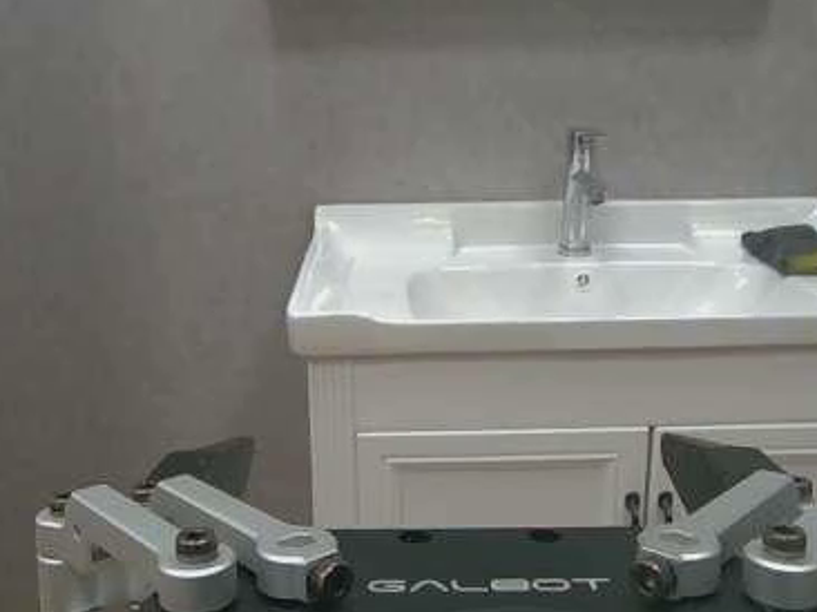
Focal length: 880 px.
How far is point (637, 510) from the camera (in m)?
1.013
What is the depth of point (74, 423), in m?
1.461
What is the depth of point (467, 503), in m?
1.007
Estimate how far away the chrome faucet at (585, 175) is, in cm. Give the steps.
Actual span ≈ 18.9 cm
Endpoints: (579, 254), (590, 130)
Apparent span = √((590 - 579)² + (254 - 130)²) = 124 px
Distance = focal length × actual span / apparent span = 880 × 18.9 / 124 = 134.1 cm
